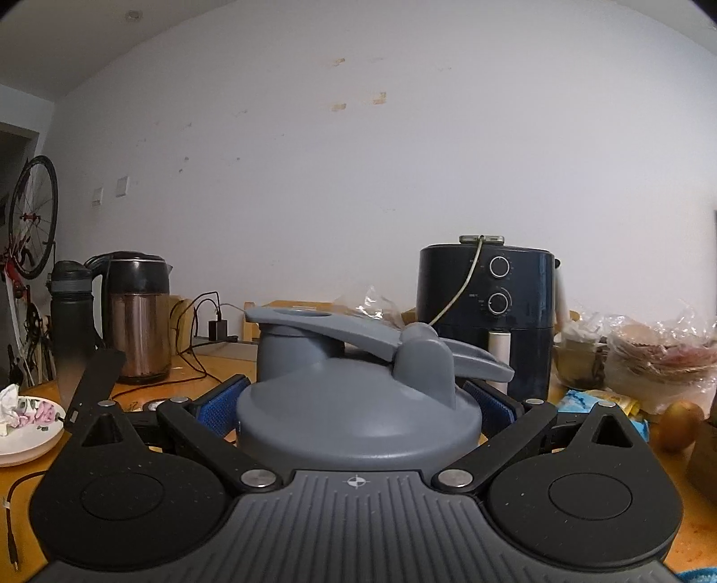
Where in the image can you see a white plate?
(27, 431)

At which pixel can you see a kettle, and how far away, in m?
(134, 319), 0.570 m

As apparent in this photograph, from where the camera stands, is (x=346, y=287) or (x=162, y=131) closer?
(x=346, y=287)

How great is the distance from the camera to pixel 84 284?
14.32 inches

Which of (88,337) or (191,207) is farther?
(191,207)

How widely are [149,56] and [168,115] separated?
1.938 feet

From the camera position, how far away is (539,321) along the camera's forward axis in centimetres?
49.9

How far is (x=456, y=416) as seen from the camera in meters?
0.093

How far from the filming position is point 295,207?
3.371ft

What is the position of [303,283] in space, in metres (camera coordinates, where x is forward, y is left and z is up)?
(1.030, 0.161, 0.061)

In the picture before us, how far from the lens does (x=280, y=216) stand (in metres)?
1.040

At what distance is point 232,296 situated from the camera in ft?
3.570

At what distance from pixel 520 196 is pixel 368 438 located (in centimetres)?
99.6

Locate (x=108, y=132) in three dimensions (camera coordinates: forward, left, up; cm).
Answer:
(124.7, 132.9, 91.6)

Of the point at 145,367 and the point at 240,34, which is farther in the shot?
the point at 240,34

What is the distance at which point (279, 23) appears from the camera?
3.340 ft

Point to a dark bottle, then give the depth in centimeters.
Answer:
(71, 328), 33.8 centimeters

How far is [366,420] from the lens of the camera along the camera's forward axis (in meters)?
0.085

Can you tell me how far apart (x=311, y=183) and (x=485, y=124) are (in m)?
0.592

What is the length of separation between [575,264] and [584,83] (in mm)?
690
